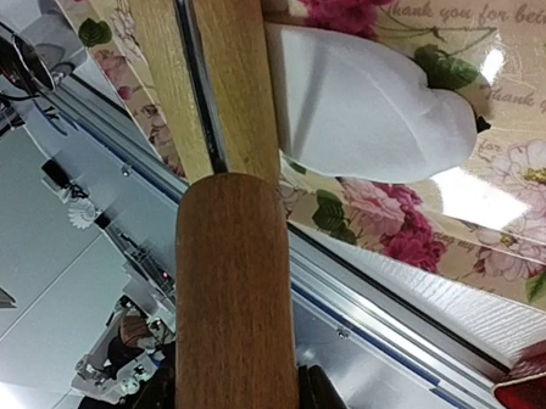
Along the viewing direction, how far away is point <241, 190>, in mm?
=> 98 millimeters
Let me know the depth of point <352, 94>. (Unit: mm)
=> 124 millimeters
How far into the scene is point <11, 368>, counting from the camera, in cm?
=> 158.6 centimeters
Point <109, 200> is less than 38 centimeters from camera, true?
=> No
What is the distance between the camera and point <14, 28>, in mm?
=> 364 millimeters
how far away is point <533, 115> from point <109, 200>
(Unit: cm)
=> 62.8 centimeters
